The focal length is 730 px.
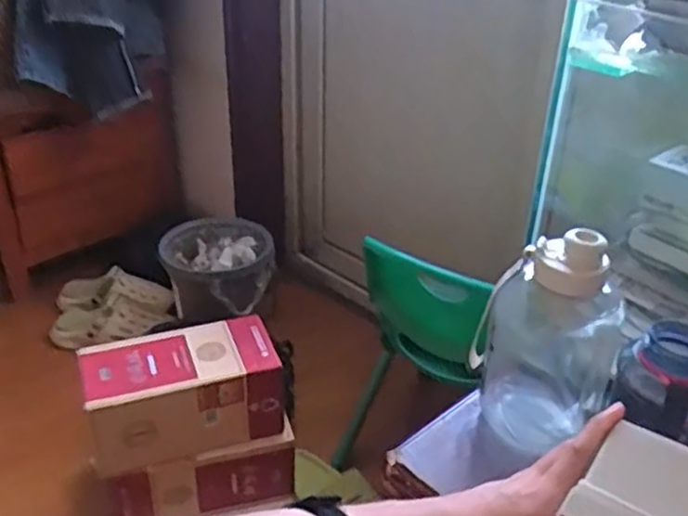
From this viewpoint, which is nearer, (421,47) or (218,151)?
(421,47)

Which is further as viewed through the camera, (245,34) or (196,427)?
(245,34)

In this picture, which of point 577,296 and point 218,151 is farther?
point 218,151

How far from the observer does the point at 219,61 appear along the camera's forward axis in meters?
1.718

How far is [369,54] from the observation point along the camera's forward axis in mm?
1677

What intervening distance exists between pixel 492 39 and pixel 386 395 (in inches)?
31.21

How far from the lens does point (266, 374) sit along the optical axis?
105.3 centimetres

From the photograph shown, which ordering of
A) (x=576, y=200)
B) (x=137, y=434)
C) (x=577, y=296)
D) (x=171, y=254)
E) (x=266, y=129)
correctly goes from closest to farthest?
(x=577, y=296)
(x=137, y=434)
(x=576, y=200)
(x=171, y=254)
(x=266, y=129)

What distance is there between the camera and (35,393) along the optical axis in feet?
4.876

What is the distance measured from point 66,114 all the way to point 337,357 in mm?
829

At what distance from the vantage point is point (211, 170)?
1.934 m

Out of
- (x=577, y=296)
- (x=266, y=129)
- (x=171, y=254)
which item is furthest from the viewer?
(x=266, y=129)

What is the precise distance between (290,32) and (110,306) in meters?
0.742

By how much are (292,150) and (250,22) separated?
0.341 m

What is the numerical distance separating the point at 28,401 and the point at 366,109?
0.997m

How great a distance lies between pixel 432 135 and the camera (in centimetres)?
176.2

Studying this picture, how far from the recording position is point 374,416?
134.5 centimetres

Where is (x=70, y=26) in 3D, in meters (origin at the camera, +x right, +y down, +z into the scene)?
(-0.545, -0.461, 1.445)

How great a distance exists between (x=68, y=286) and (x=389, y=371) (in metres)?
0.856

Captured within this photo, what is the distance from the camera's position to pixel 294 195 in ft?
6.303

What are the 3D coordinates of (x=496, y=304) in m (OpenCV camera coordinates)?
(0.152, 0.047, 0.725)

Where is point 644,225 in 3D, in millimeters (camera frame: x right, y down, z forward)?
(381, -42, 918)

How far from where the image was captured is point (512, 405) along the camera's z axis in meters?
0.798
